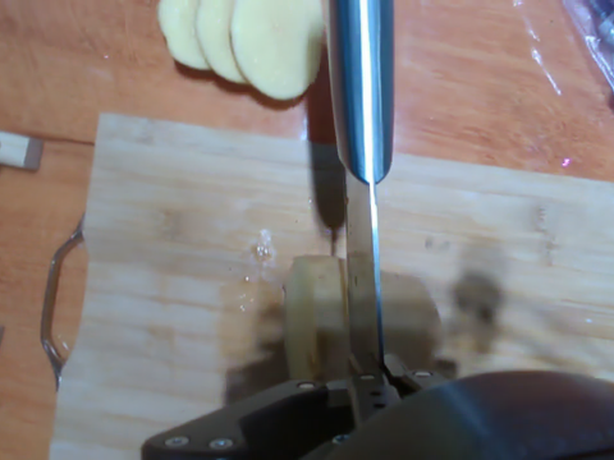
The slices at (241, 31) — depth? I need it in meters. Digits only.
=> 0.335
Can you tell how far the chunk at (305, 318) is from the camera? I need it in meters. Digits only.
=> 0.296
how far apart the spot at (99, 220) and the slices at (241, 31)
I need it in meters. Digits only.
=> 0.143
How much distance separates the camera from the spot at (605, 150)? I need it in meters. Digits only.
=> 0.373
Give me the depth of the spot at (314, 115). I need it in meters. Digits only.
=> 0.371
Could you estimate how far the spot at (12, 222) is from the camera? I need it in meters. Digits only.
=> 0.369
